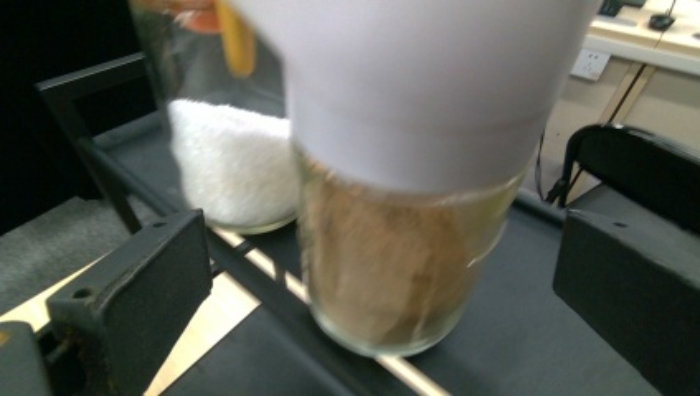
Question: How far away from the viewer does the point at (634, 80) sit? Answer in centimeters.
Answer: ~109.2cm

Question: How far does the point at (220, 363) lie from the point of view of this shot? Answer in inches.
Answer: ~15.9in

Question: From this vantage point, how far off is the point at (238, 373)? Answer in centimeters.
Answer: ~39.6cm

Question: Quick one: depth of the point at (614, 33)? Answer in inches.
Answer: ~42.4in

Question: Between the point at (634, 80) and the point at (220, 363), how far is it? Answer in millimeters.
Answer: ~1349mm

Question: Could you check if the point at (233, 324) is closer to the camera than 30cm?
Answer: no

